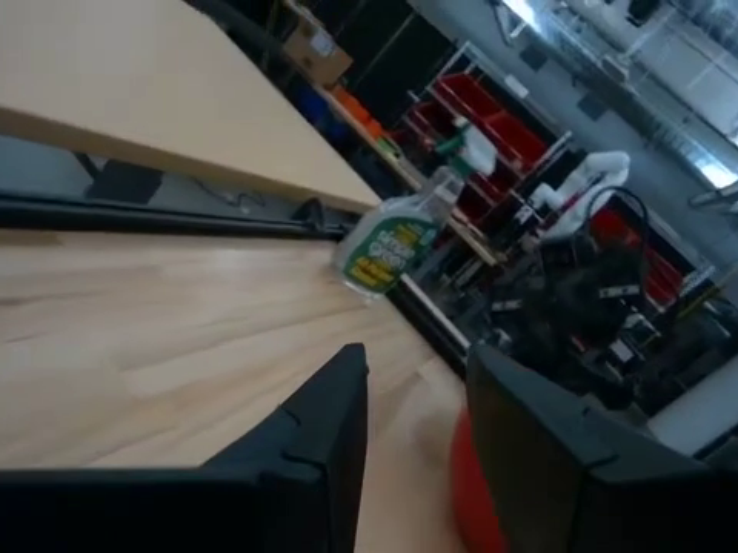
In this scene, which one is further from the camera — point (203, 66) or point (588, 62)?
point (588, 62)

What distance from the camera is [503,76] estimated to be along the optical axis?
4226 millimetres

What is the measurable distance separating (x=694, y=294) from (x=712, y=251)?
403mm

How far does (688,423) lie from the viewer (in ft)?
14.693

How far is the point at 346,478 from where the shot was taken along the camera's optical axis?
79 millimetres

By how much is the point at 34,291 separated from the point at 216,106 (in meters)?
0.516

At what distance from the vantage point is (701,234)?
166.28 inches

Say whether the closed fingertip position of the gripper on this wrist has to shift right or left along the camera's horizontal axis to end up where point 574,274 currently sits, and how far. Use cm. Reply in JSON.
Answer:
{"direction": "right", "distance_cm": 23.6}

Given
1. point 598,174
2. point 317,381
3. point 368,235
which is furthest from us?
point 598,174

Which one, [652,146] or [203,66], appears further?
[652,146]

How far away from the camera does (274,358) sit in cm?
46.2

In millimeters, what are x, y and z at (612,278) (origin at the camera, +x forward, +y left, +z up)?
(579, -287, -3)

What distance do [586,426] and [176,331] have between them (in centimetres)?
37.8

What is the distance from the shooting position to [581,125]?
13.961ft

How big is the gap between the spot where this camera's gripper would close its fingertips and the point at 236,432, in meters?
0.291

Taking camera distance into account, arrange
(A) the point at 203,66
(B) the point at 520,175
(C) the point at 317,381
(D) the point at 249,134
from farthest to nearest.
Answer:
(B) the point at 520,175, (A) the point at 203,66, (D) the point at 249,134, (C) the point at 317,381

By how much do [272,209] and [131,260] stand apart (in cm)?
31.9

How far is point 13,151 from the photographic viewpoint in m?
0.417

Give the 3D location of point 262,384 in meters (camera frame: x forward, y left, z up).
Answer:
(0.423, 0.091, -0.092)

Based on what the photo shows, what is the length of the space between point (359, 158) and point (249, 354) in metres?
2.887

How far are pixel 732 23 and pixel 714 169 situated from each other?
104.9 centimetres

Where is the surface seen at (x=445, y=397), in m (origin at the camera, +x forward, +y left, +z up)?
(0.671, -0.103, -0.164)

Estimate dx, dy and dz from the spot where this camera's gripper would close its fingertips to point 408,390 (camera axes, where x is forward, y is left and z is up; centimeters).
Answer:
(49.7, -3.6, -12.0)

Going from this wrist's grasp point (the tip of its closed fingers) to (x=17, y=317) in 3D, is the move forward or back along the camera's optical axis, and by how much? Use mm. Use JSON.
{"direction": "forward", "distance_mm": 198}

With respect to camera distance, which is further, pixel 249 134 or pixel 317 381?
pixel 249 134

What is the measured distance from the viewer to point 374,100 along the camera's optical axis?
155.78 inches

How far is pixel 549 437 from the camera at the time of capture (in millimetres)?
66
